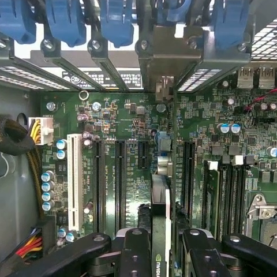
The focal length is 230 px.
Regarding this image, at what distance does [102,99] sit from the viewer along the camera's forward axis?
206 mm

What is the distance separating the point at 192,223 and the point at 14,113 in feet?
0.591

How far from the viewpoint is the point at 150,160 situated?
20.7 centimetres

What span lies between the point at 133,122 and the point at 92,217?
9.7 centimetres

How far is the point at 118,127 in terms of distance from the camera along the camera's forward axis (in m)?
0.207

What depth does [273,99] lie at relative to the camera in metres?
0.197

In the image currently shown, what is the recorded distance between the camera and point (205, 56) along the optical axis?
0.095 metres

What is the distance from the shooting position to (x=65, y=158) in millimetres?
209

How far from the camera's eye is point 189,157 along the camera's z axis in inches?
8.01

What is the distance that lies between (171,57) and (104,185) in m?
0.146

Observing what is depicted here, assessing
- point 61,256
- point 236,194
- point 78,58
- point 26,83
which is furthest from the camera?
point 236,194

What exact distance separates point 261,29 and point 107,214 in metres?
0.185

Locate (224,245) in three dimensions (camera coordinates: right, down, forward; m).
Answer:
(0.036, 0.045, 0.093)

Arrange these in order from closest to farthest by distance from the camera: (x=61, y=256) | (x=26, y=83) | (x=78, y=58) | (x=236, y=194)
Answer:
(x=61, y=256) < (x=78, y=58) < (x=26, y=83) < (x=236, y=194)

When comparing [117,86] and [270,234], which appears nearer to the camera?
[117,86]

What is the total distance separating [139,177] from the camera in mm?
209

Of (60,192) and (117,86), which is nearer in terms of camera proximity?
(117,86)

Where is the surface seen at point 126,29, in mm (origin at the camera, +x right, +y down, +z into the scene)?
(-4, -41, 85)

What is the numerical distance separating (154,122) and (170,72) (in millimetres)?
85

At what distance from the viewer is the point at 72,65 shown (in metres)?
0.114

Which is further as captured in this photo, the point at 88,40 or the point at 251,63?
the point at 251,63

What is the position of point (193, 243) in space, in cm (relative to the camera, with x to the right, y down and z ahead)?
(2.2, 4.3, 9.1)

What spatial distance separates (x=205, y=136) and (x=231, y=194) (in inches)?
2.33
